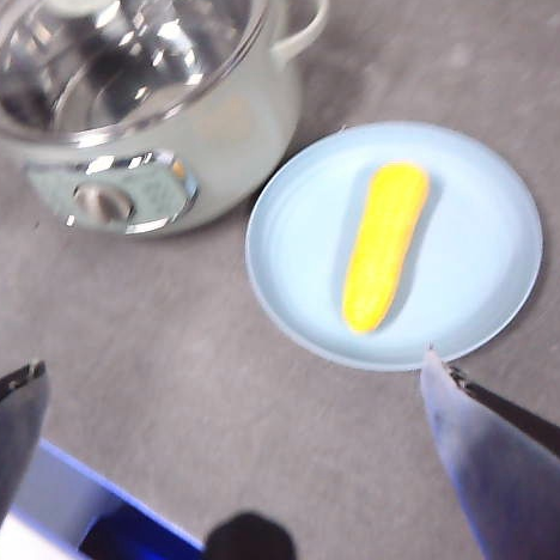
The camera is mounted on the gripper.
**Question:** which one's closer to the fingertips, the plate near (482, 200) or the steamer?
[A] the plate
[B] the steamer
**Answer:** [A] the plate

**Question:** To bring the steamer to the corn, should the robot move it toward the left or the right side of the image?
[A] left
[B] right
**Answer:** [B] right

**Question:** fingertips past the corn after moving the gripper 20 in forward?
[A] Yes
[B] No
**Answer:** [A] Yes

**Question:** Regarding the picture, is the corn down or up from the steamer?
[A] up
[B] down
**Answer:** [B] down

